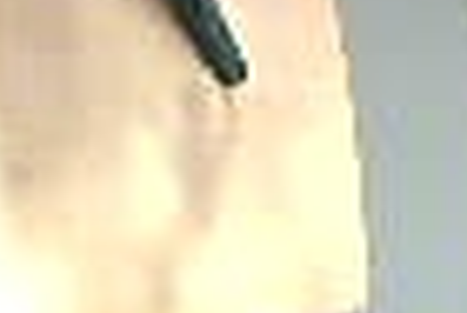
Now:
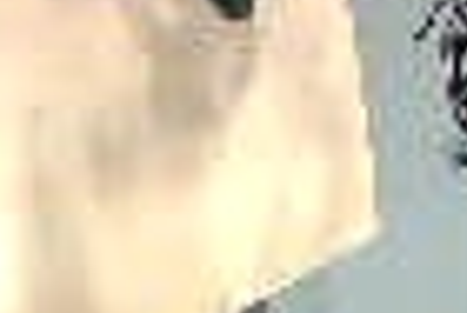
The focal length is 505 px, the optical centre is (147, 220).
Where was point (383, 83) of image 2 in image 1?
[379, 158]
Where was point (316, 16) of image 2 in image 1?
[312, 86]
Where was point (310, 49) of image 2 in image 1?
[304, 120]
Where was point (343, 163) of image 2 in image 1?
[334, 236]
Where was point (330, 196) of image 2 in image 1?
[318, 269]
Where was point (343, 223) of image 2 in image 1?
[330, 296]
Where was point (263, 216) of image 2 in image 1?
[249, 282]
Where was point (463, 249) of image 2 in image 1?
out of view
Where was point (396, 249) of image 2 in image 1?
out of view
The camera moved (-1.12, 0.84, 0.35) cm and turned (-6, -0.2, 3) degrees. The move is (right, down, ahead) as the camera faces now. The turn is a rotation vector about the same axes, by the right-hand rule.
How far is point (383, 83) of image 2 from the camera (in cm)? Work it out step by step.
Match in image 1: (379, 158)
Lens distortion: too large to triangulate
Depth ≈ 108.6 cm
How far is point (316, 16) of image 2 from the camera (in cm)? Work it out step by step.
Match in image 1: (312, 86)
Lens distortion: too large to triangulate
Depth ≈ 59.7 cm
